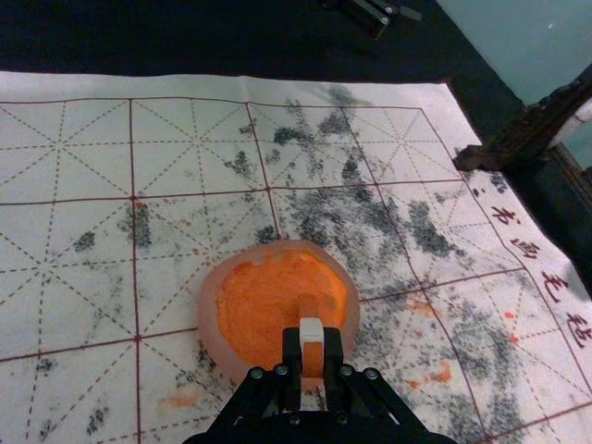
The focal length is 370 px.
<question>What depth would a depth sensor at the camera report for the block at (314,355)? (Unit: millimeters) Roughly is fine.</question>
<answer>roughly 153 millimeters</answer>
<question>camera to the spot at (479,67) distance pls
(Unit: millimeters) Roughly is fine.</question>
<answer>roughly 477 millimeters</answer>
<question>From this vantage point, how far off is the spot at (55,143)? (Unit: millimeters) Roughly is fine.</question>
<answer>roughly 266 millimeters</answer>
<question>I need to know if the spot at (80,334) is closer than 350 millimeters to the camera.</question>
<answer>yep</answer>
